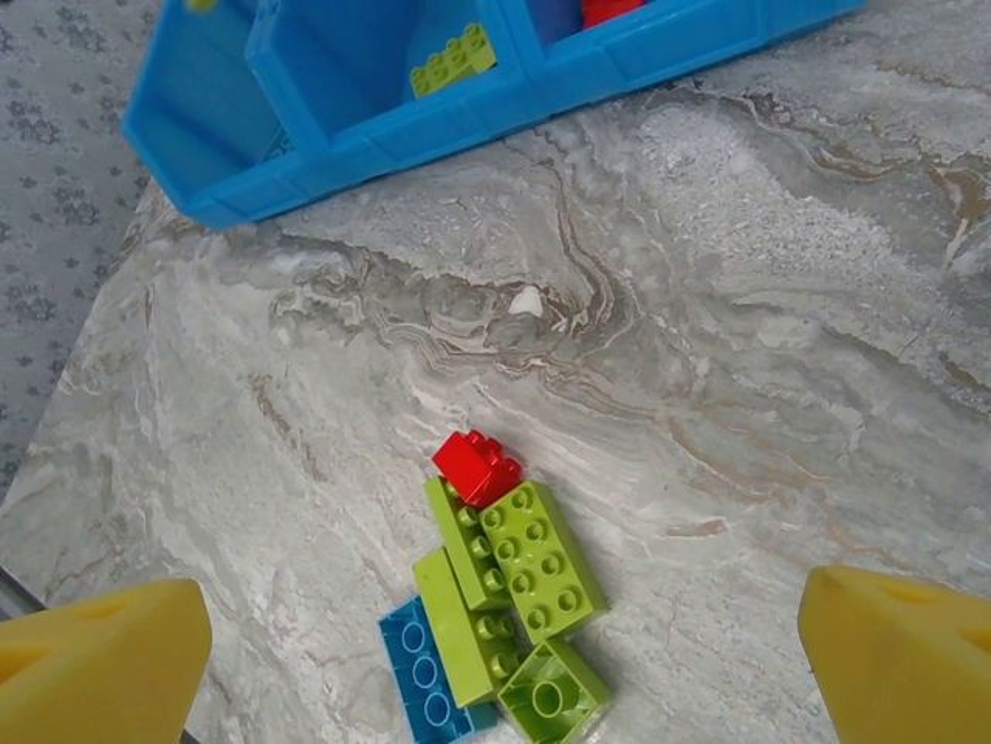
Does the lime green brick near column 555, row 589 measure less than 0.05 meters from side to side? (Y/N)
Y.
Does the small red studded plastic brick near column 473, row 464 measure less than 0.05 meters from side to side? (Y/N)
Y.
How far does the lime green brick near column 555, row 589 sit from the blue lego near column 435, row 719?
Approx. 0.078 meters.
